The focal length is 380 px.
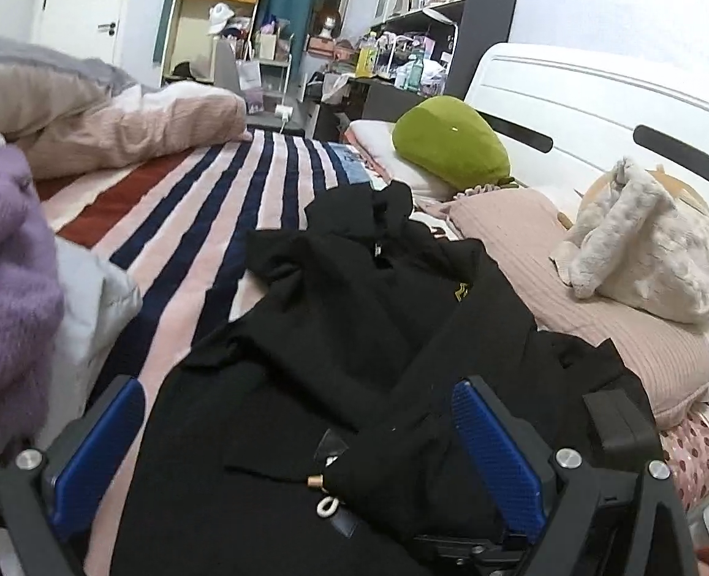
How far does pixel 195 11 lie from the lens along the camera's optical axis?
6.760 ft

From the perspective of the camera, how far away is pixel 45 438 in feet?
0.44

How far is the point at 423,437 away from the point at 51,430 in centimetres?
25.6

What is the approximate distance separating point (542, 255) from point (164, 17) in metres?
3.03

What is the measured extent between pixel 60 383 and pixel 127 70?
10.451ft

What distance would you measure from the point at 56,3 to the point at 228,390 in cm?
362.4

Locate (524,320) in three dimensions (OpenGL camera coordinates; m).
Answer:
(0.219, -0.043, -0.445)

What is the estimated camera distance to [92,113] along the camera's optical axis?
536 mm

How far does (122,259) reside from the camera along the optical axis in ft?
1.29

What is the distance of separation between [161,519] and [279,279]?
27.2cm

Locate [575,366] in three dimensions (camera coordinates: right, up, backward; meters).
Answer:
(0.255, -0.090, -0.367)

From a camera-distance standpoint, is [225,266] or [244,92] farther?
[244,92]

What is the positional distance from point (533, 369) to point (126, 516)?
0.39 meters

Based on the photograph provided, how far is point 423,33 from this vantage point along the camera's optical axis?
1.93 m

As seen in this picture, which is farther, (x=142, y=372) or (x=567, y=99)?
(x=567, y=99)

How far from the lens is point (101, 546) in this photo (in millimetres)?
144

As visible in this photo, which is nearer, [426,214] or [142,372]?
[142,372]

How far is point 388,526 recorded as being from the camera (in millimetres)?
208

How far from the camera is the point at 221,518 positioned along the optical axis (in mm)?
187

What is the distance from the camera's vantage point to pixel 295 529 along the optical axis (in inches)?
7.72

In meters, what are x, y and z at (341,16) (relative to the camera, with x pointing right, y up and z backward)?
(-0.026, 2.224, -2.501)

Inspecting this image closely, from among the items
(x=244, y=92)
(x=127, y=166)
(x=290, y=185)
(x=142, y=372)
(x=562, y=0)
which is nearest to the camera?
(x=142, y=372)

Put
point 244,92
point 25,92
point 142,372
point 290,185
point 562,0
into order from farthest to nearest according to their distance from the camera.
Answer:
point 244,92, point 562,0, point 290,185, point 25,92, point 142,372
